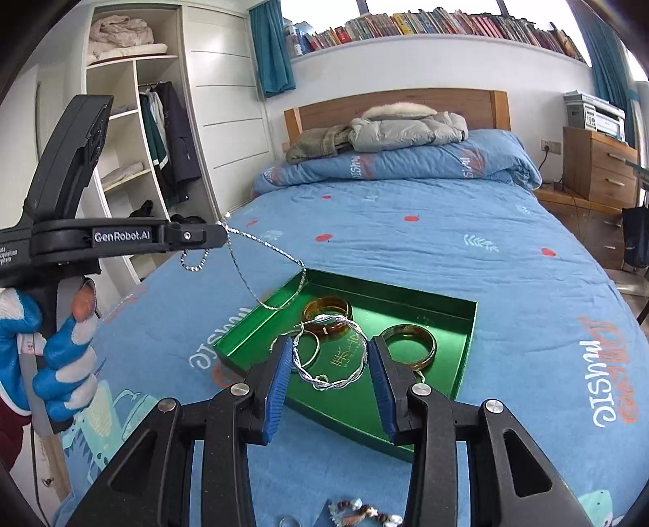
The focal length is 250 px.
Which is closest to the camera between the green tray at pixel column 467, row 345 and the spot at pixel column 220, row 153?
The green tray at pixel column 467, row 345.
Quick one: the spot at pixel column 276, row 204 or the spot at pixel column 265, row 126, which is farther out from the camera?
The spot at pixel column 265, row 126.
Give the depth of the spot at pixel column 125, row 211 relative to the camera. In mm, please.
1206 mm.
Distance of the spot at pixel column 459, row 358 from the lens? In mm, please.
265 mm.
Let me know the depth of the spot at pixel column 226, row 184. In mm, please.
1477 mm.
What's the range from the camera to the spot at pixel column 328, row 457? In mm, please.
196 mm.
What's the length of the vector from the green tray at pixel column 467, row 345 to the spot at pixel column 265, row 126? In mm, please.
2073 mm.
